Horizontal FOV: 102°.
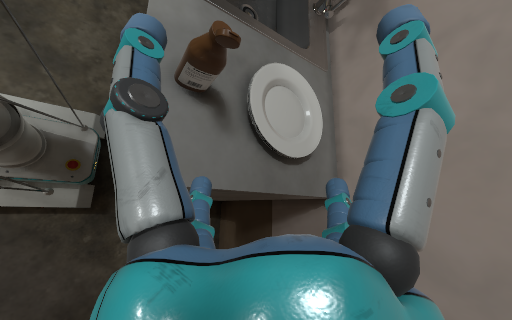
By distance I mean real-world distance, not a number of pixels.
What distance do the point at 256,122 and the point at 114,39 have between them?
1.261m

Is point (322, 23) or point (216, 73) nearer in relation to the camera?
point (216, 73)

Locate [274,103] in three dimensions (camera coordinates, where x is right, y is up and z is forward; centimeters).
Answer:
(5.1, 15.5, 56.8)

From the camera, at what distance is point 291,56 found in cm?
67.4

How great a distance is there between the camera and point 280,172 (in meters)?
0.562

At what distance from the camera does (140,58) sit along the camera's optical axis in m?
0.068

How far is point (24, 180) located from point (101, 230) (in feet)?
1.249

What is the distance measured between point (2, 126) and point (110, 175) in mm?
606

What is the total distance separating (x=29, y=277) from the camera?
876 millimetres

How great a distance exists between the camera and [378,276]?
3.4 centimetres

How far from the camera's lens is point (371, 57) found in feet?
2.199

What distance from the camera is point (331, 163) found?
0.699 m

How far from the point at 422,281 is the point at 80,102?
154.1cm

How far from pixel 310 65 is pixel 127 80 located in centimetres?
76.9

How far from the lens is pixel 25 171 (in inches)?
29.78

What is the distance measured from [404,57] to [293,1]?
101.3cm

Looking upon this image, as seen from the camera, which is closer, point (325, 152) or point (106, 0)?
point (325, 152)

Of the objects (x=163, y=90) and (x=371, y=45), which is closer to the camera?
(x=163, y=90)

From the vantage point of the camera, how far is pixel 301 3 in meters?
0.813

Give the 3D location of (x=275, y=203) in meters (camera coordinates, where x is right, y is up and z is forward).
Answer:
(0.090, -0.201, 0.955)

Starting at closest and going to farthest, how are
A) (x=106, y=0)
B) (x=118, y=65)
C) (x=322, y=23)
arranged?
(x=118, y=65) < (x=322, y=23) < (x=106, y=0)

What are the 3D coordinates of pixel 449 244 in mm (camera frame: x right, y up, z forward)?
(424, -185, 454)

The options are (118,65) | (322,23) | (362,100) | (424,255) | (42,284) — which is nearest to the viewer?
(118,65)
